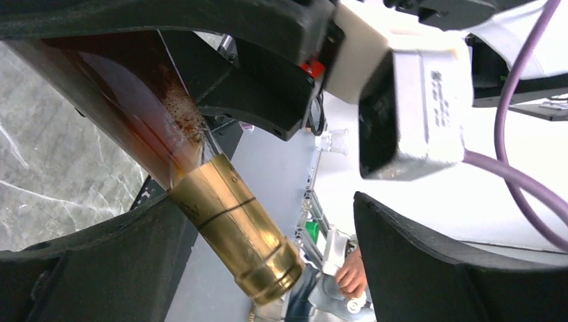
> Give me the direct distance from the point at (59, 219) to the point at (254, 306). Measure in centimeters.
Best guess: 42.9 centimeters.
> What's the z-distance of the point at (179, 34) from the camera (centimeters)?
It's roughly 17.2 centimeters from the lens.
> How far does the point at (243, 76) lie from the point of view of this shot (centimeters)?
17.0 centimeters.
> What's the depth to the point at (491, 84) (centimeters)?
Close to 34.9 centimeters.
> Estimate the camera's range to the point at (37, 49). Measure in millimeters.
Somewhere near 103 millimeters.
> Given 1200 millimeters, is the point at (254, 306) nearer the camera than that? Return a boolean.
True
